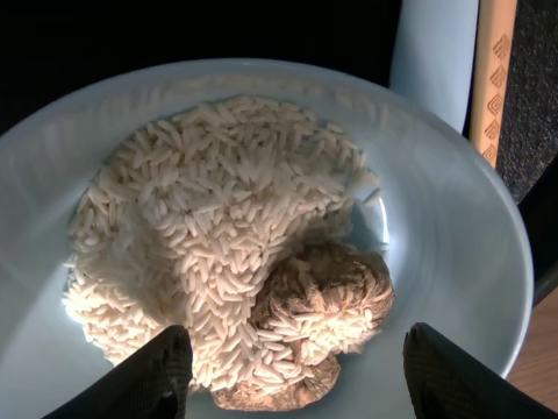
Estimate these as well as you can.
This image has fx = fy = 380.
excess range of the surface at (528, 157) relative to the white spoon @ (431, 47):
0.020m.
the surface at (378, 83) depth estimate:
0.099m.
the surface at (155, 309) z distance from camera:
0.104m.
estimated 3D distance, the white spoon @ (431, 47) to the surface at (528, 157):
0.050m.
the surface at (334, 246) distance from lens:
0.105m.
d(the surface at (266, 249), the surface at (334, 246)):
0.019m.
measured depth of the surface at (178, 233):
0.098m.
